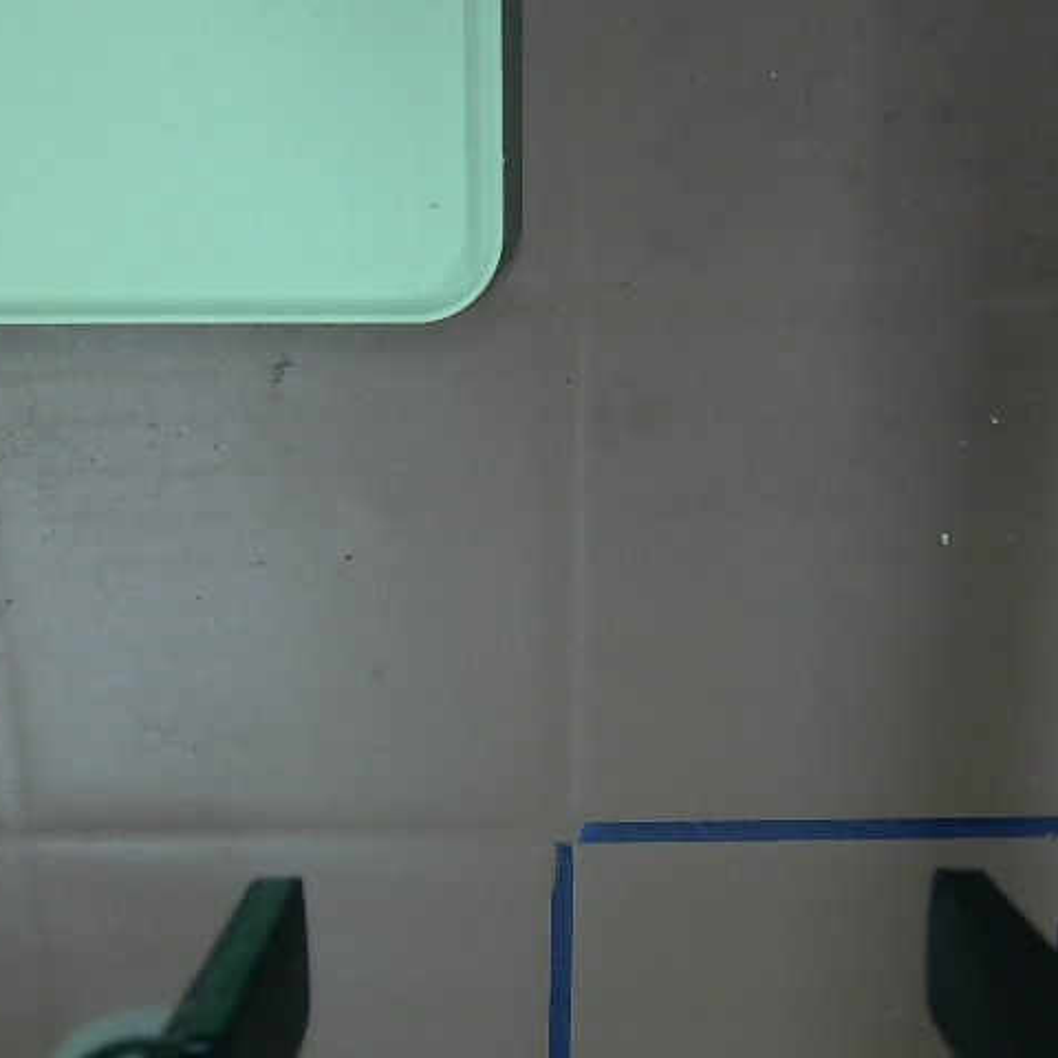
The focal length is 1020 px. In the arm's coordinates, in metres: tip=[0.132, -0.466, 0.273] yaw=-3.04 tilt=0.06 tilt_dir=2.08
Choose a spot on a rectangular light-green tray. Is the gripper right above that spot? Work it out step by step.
Rectangular light-green tray: at (42, 159)
Going straight down, the gripper lands at: (554, 571)
Gap right in the image ≈ -0.189 m
Gap up in the image ≈ 0.166 m
Image right, in the arm's axes = (cos(yaw), sin(yaw)) = (cos(-3.04), sin(-3.04)) = (-0.995, -0.101)
Image up, in the arm's axes = (-sin(yaw), cos(yaw)) = (0.101, -0.995)
Move = gap right × image right + gap up × image up = -0.189 × (-0.995, -0.101) + 0.166 × (0.101, -0.995) = (0.205, -0.146) m
New position = tip + move = (0.132, -0.466) + (0.205, -0.146) = (0.337, -0.612) m
Distance to move = √(0.205² + (-0.146)²) = 0.252 m
Lined up (within 0.02 m)? 0.252 ≥ 0.02, so no
